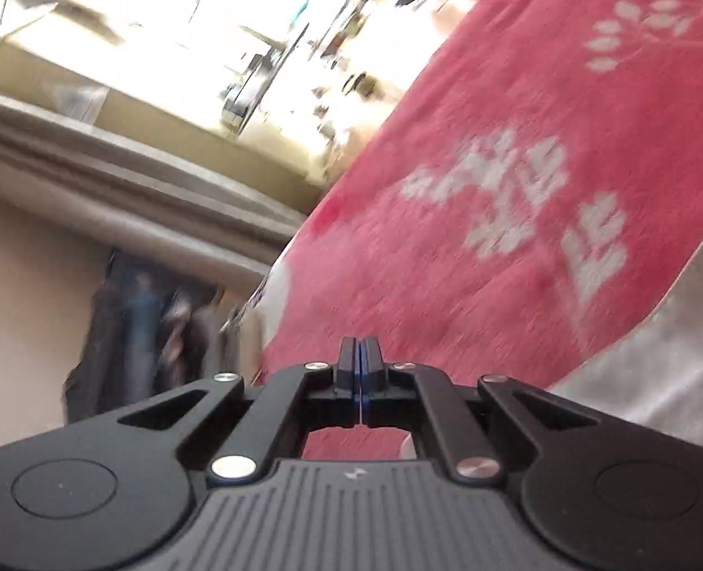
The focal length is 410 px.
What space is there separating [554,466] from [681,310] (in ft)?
0.377

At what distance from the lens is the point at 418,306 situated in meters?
0.276

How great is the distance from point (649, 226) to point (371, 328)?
214mm

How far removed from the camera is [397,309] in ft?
0.972

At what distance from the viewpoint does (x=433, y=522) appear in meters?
0.049

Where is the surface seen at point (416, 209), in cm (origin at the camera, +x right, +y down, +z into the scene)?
(5.1, -5.9, 32.0)

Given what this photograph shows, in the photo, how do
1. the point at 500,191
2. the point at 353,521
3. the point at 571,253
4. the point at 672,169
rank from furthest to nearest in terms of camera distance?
the point at 500,191 → the point at 571,253 → the point at 672,169 → the point at 353,521

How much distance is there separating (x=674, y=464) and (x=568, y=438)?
0.070ft

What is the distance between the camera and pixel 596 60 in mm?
195

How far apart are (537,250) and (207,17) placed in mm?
2927

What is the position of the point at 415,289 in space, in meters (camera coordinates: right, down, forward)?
(0.044, 0.003, 0.286)

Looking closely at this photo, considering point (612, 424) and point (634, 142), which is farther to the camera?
point (634, 142)

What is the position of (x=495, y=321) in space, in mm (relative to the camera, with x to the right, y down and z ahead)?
(77, 19, 213)

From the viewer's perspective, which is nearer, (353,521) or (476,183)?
(353,521)

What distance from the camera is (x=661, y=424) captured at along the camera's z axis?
0.376 feet

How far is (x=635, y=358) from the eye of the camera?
0.135 meters

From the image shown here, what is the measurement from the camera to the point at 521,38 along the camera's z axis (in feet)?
0.881

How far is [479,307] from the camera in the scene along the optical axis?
8.94 inches

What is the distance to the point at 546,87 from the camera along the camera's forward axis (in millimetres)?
230

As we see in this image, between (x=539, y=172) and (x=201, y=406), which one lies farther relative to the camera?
(x=539, y=172)

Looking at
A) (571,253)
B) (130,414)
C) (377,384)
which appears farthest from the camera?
(571,253)

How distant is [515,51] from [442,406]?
0.301 metres

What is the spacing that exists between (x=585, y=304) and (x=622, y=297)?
0.75 inches
